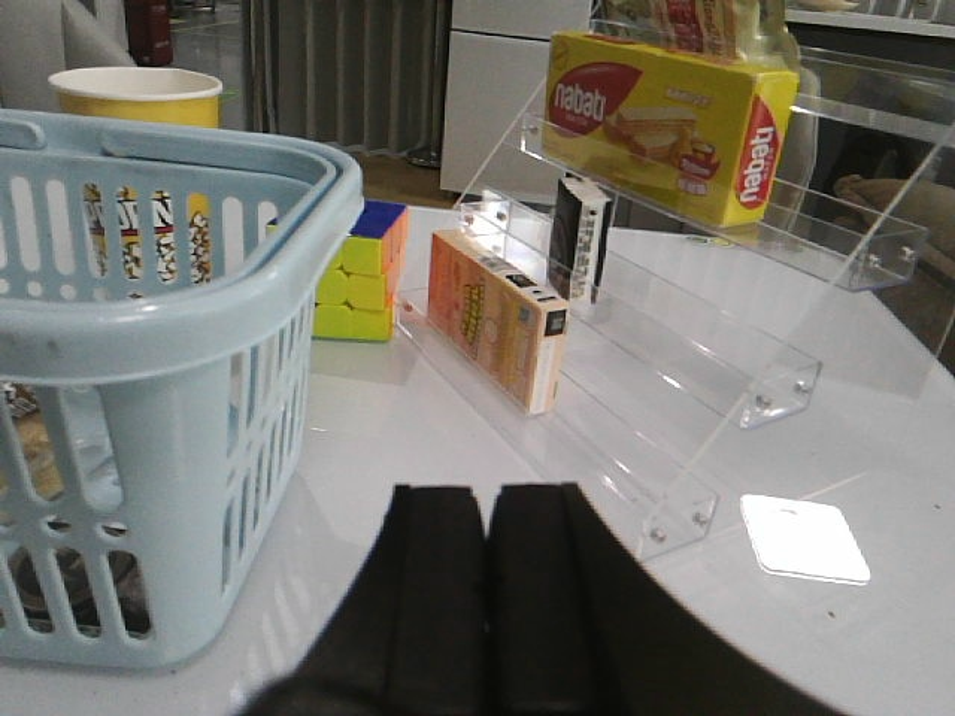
Suppose the planner flips the frame vertically. Which side, left or right, holds the nabati box seen at [664, 120]?
=> Right.
To tow the nabati box seen at [664, 120] further from the centre of the photo, which side of it should the rope be tied to, right or left?
=> Right.
